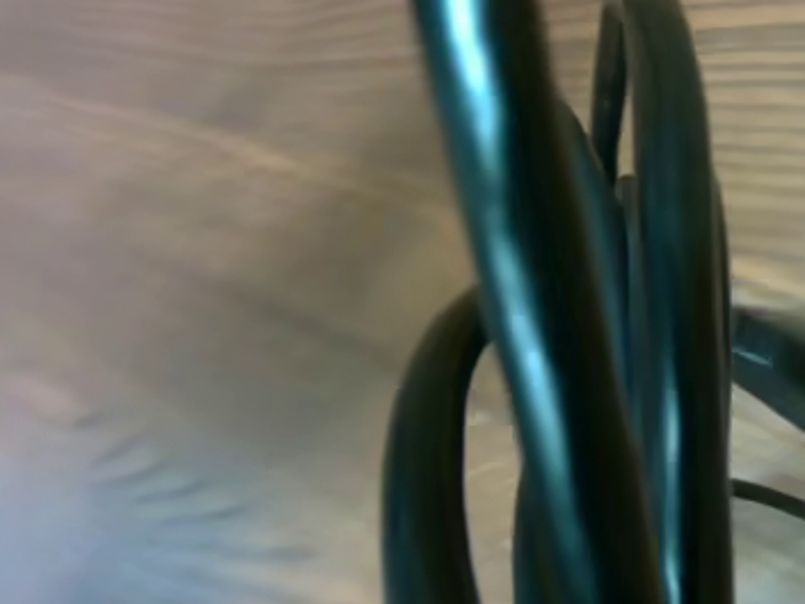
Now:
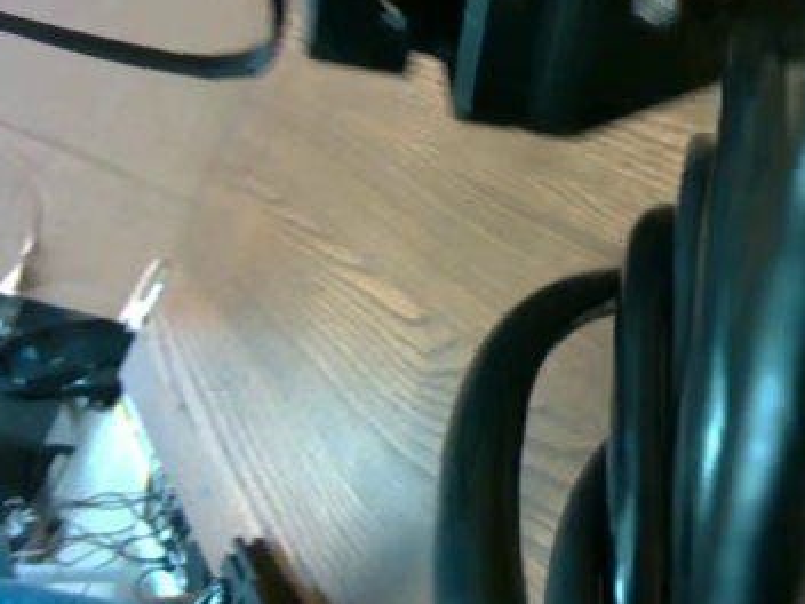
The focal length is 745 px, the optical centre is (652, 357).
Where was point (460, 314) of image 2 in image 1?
[135, 408]
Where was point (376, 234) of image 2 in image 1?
[24, 323]
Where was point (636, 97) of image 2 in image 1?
moved
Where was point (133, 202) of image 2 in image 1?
out of view
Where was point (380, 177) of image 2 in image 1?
[22, 253]
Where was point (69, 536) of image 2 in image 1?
out of view
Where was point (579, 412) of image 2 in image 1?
[280, 505]
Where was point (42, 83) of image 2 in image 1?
out of view
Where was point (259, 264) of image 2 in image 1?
out of view
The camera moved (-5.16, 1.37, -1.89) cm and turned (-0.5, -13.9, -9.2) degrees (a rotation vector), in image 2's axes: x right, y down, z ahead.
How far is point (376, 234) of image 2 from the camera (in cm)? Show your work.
Same point in image 1: (24, 323)
Lens distortion: too large to triangulate
Estimated depth ~ 53.3 cm
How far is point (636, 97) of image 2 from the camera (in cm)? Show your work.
Same point in image 1: it moved, so can't triangulate
Estimated depth ~ 10.7 cm
